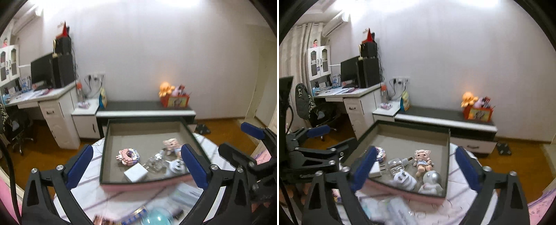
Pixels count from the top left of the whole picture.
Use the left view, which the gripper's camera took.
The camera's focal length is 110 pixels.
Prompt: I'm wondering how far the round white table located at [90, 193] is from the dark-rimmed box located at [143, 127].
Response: About 0.280 m

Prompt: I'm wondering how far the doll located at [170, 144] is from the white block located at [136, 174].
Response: About 0.135 m

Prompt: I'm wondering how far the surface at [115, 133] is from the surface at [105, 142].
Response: About 0.086 m

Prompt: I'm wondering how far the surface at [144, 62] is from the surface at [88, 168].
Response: About 1.204 m

